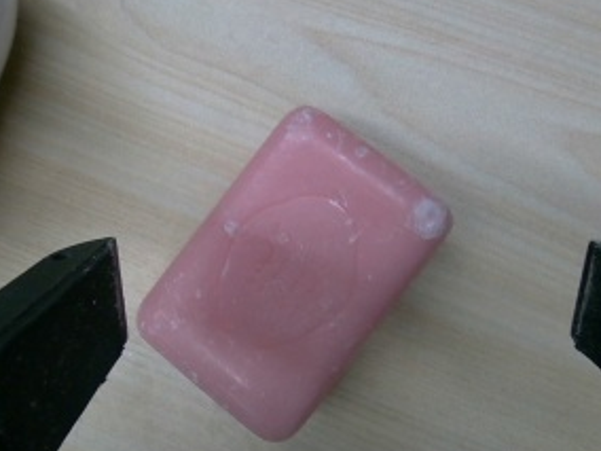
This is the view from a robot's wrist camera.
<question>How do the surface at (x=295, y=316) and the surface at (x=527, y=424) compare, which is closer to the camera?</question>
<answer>The surface at (x=295, y=316).</answer>
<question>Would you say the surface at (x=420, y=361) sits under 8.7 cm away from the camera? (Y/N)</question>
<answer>N.</answer>
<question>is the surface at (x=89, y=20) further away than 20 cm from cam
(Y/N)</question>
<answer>N.</answer>
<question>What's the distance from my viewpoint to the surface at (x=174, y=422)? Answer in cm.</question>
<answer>Approximately 14.5 cm.</answer>
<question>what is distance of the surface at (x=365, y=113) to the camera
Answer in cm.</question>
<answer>Approximately 14.4 cm.</answer>
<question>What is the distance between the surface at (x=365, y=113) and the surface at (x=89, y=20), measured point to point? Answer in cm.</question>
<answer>Approximately 9.8 cm.</answer>
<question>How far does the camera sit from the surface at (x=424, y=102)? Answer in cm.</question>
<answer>Approximately 14.3 cm.</answer>
